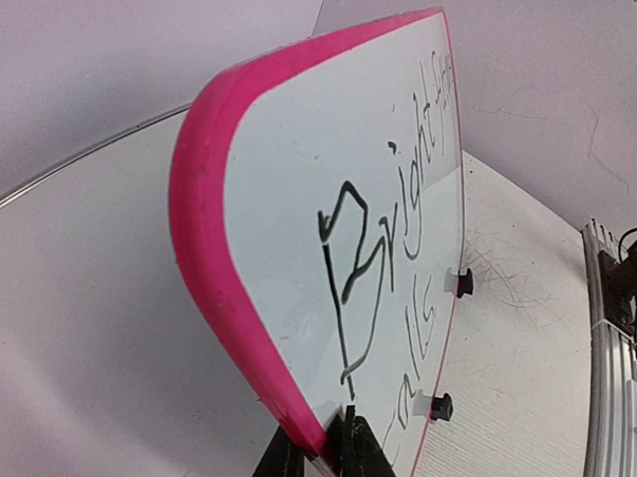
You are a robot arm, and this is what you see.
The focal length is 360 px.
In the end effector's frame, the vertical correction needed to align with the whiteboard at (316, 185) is 3 inches up.
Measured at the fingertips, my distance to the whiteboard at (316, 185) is 3 inches.
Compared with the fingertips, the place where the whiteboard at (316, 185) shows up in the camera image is higher.
